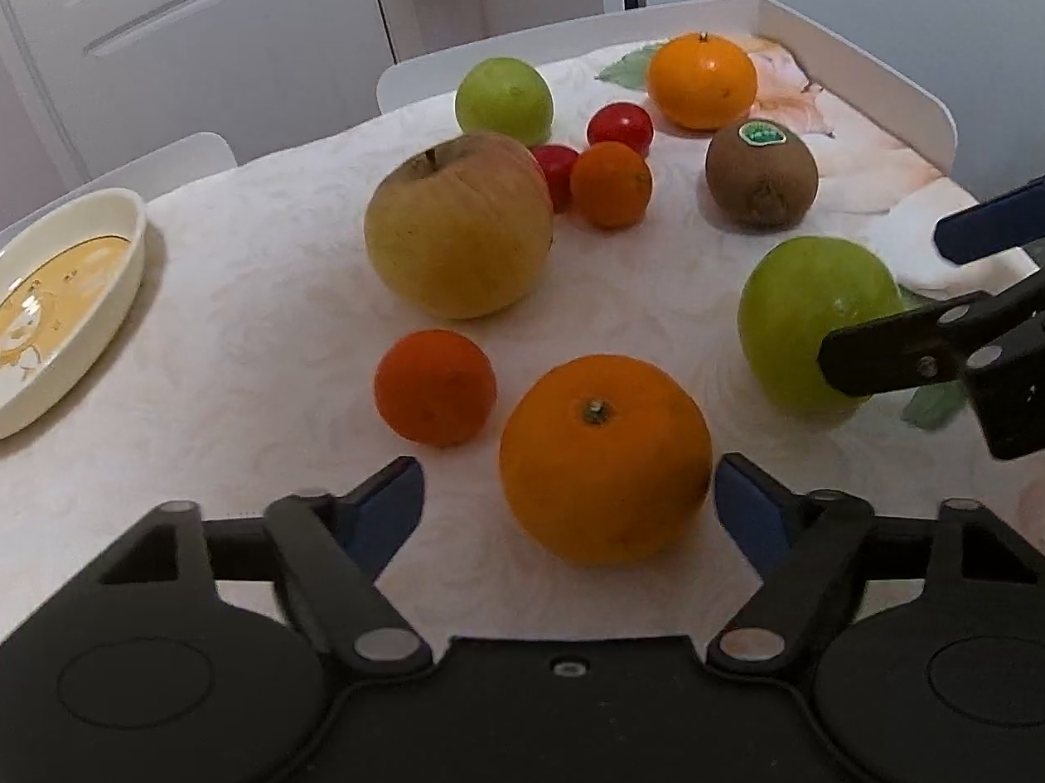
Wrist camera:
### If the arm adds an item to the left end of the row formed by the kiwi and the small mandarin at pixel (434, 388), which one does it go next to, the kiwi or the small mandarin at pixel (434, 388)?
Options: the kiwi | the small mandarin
the small mandarin

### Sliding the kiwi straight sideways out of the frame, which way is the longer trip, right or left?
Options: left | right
left

